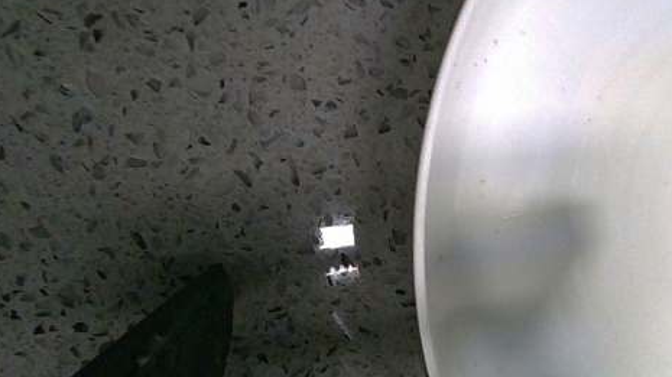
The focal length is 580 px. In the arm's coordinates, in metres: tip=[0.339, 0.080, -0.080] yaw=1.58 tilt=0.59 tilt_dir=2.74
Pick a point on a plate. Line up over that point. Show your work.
Plate: at (588, 184)
Where the gripper would land: (455, 278)
Gap right in the picture ≈ 0.030 m
Gap up in the picture ≈ 0.018 m
Picture right, in the arm's axes = (cos(yaw), sin(yaw)) = (cos(1.58), sin(1.58)) = (-0.009, 1.000)
Picture up, in the arm's axes = (-sin(yaw), cos(yaw)) = (-1.000, -0.009)
Move = gap right × picture right + gap up × picture up = 0.030 × (-0.009, 1.000) + 0.018 × (-1.000, -0.009) = (-0.018, 0.030) m
Goal = tip + move = (0.339, 0.080) + (-0.018, 0.030) = (0.321, 0.110) m
Length of the move = √((-0.018)² + 0.030²) = 0.035 m
Lined up before the move (within 0.02 m)? 0.035 ≥ 0.02, so no
